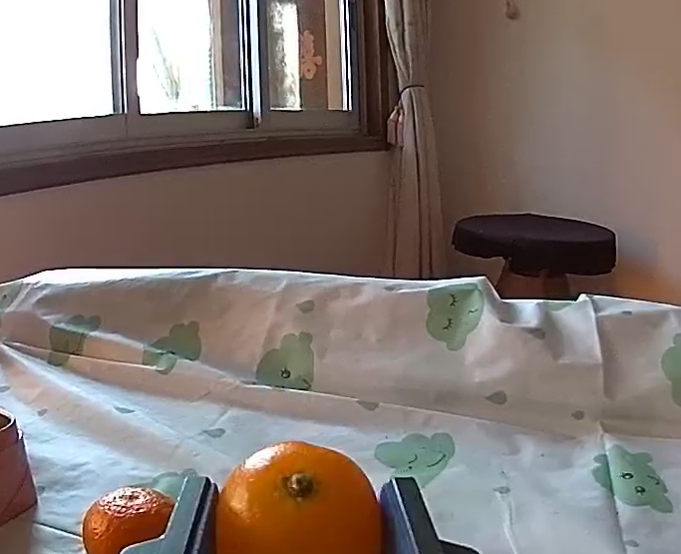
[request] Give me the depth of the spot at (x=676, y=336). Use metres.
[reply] 0.38 m
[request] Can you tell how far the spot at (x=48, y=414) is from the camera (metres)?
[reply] 0.38 m
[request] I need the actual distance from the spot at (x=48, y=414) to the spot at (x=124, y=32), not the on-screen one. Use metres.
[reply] 1.38 m
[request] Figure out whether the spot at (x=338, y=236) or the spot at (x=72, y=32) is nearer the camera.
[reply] the spot at (x=72, y=32)
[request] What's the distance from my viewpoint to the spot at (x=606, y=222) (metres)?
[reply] 2.32 m
